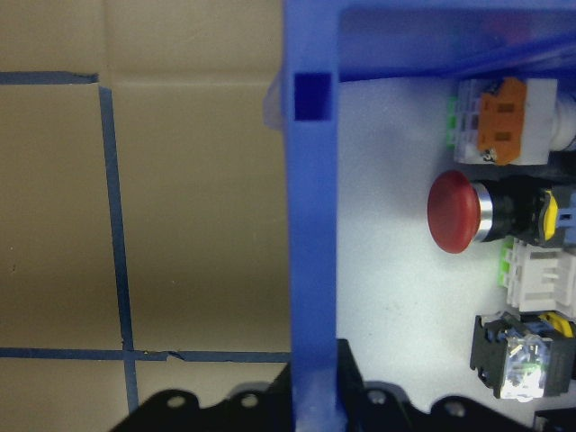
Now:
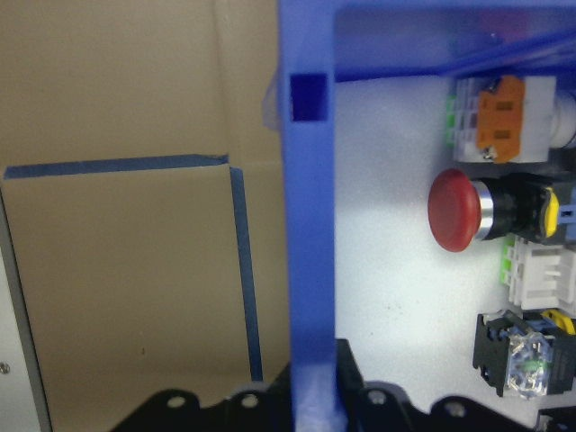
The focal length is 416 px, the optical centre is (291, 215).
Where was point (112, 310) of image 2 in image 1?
out of view
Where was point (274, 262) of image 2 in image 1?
[142, 186]
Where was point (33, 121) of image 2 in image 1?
out of view
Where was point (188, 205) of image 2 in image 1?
[58, 123]
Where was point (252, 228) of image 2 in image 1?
[120, 150]
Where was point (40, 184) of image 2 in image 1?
out of view
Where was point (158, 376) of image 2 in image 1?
[28, 295]
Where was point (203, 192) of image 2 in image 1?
[73, 110]
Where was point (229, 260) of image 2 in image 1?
[97, 181]
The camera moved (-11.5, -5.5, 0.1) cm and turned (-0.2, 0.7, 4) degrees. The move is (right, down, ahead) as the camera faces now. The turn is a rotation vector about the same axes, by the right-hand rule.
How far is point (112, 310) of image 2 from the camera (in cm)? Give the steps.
Match in image 1: out of view, so can't triangulate
Estimated depth ≈ 35.2 cm
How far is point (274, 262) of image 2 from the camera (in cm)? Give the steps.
Match in image 1: (142, 186)
Lens distortion: small
With the camera's turn undone = (142, 186) rotated by (0.2, -0.7, -4) degrees = (134, 195)
Disparity in x = 134 − 274 = -140 px
Pixels from centre = 134 − 291 = -157 px
Depth = (focal length × move right − pixels from centre × move ahead) / disparity = (416 × (-11.5) − (-157) × 0.1) / (-140) = (-4784 − (-15.7)) / (-140) = -4768.3 / (-140) = 34.1 cm
